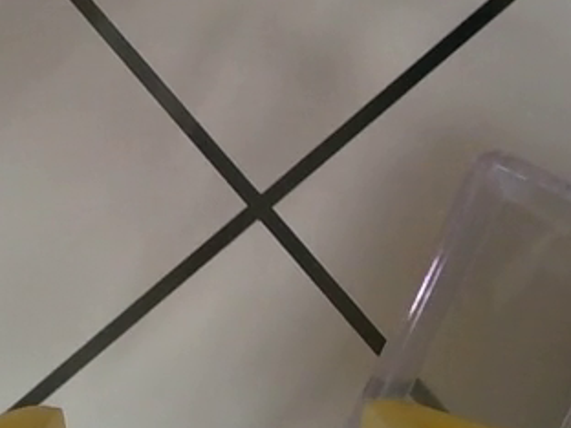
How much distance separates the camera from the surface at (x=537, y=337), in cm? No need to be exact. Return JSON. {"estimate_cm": 17}
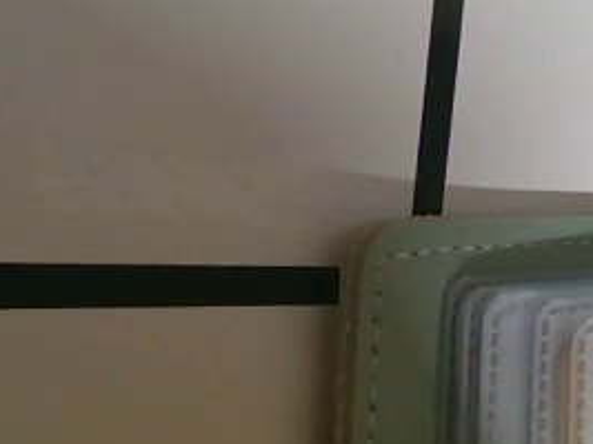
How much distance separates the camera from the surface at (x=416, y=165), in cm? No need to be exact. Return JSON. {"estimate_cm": 9}
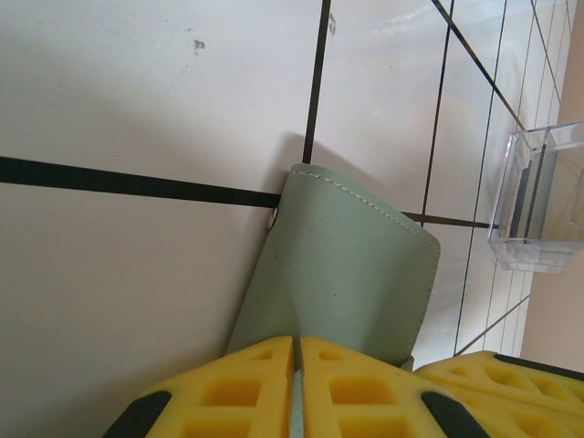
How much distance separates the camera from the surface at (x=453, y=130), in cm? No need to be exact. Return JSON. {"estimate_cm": 21}
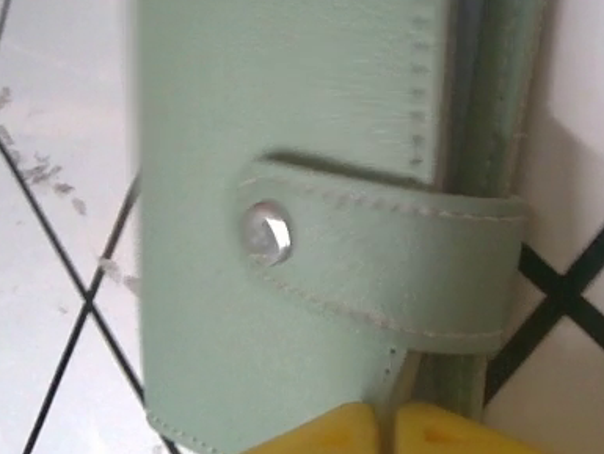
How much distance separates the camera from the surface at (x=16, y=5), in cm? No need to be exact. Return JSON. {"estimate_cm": 21}
